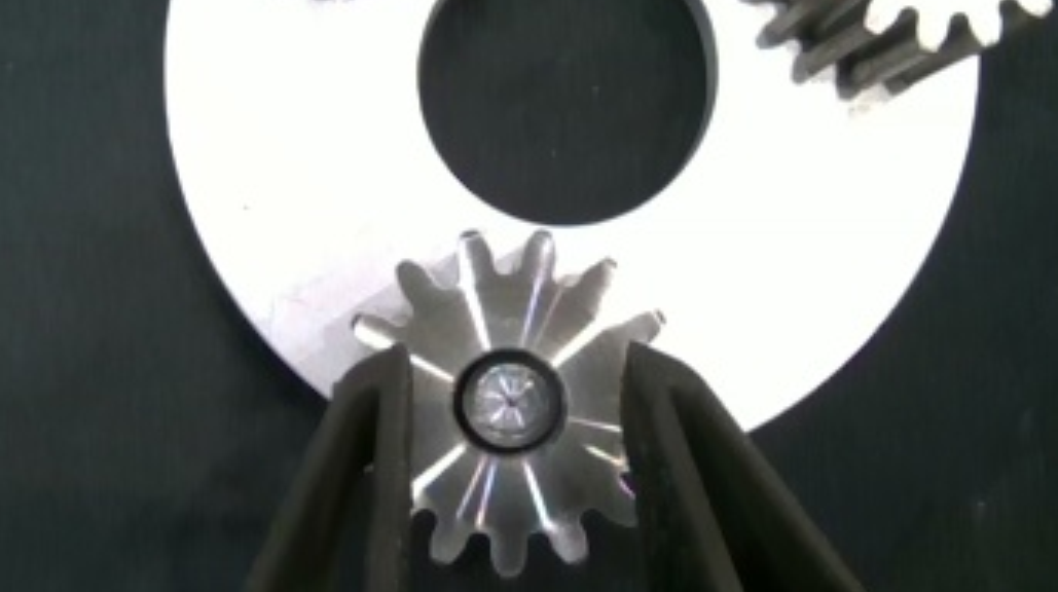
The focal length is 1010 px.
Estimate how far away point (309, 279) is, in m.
0.172
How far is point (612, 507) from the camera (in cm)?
13.6
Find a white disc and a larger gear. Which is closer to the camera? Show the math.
White disc: pixel (840, 205), depth ≈ 16.6 cm
Larger gear: pixel (507, 442), depth ≈ 13.4 cm
Compare the depths: 13.4 < 16.6
Closer to the camera: larger gear
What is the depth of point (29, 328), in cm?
18.1
